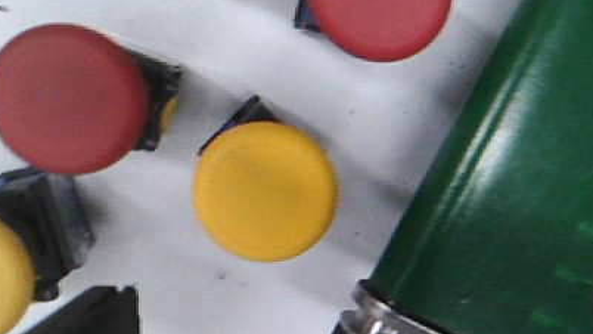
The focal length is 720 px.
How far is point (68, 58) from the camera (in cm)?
17.9
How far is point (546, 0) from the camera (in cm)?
20.0
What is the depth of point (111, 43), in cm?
18.3
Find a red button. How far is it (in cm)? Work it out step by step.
Location: (67, 92)
Opposite edges: (67, 25), (67, 173)
Size in pixels = 173 - 25 = 148 px
Actual size ≈ 3.7 cm
Depth = focal length · actual size / size in pixels = 720 · 3.7 / 148 = 18.0 cm
